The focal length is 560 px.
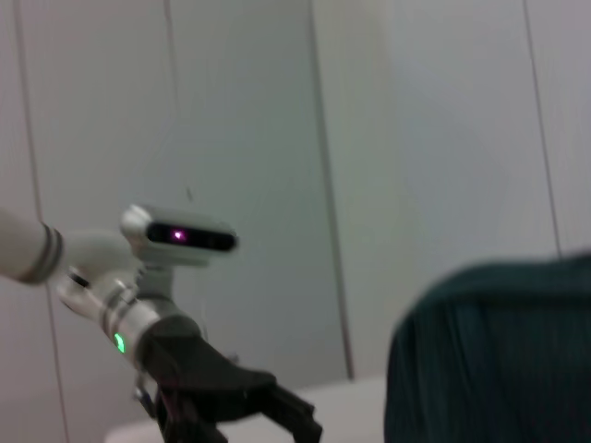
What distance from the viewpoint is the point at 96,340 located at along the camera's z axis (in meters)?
1.389

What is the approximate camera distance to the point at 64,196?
53.37 inches

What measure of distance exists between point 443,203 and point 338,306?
606 mm

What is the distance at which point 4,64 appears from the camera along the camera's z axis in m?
1.320

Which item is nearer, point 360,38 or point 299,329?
point 360,38

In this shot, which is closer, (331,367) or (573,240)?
(573,240)

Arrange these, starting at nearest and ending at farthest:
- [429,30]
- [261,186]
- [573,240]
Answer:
[573,240] → [429,30] → [261,186]

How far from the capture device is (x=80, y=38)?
4.376 feet

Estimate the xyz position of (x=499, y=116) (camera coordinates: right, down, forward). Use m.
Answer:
(0.263, -0.142, 0.751)

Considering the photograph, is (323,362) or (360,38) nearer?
(360,38)

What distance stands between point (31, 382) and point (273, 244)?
68.4cm

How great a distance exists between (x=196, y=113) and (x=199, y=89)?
6.1 centimetres

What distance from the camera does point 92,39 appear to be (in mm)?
1337

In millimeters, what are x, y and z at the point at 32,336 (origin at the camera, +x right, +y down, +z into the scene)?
(-658, 277, 1382)

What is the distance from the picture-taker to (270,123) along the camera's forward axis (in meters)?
1.390

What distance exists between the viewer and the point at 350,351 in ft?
4.536

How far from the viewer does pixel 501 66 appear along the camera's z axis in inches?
28.88

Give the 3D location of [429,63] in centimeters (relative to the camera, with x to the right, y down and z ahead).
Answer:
(20.2, -25.2, 88.5)

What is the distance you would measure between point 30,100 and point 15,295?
472 mm

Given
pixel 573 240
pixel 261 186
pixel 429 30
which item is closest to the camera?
pixel 573 240

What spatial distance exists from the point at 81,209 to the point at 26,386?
46.0 centimetres

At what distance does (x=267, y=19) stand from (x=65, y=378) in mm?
1012

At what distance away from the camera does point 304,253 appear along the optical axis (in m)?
1.417
